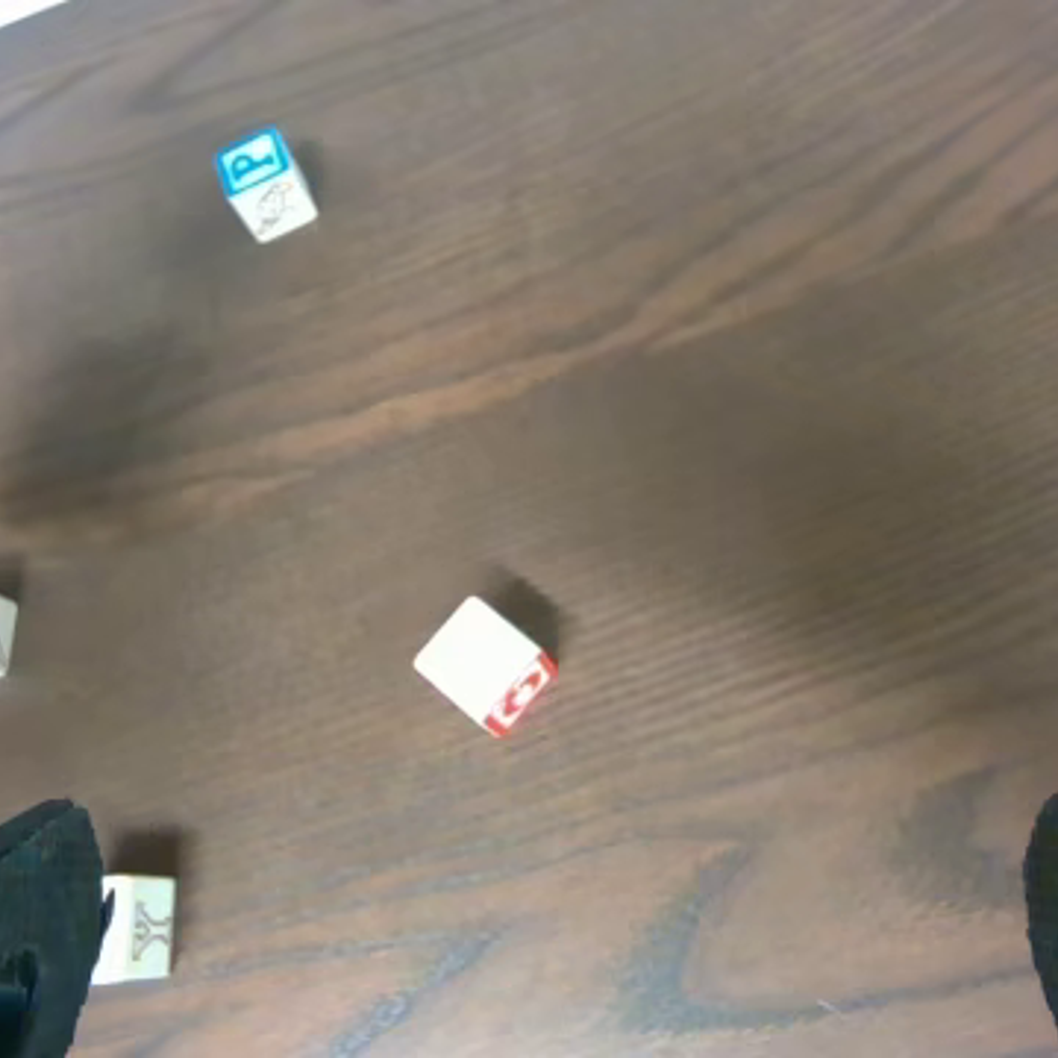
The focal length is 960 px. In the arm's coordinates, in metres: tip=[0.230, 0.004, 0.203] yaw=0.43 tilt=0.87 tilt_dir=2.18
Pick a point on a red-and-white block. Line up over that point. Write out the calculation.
Red-and-white block: at (483, 662)
Where the gripper would land: (695, 929)
Error right in the picture ≈ -0.060 m
Error up in the picture ≈ 0.077 m
Picture right, in the arm's axes = (cos(yaw), sin(yaw)) = (cos(0.43), sin(0.43)) = (0.909, 0.417)
Picture up, in the arm's axes = (-sin(yaw), cos(yaw)) = (-0.417, 0.909)
Move = error right × picture right + error up × picture up = -0.060 × (0.909, 0.417) + 0.077 × (-0.417, 0.909) = (-0.087, 0.045) m
Target = tip + move = (0.230, 0.004) + (-0.087, 0.045) = (0.143, 0.049) m
Distance to move = √((-0.087)² + 0.045²) = 0.098 m
Lined up before the move (within 0.02 m)? 0.098 ≥ 0.02, so no
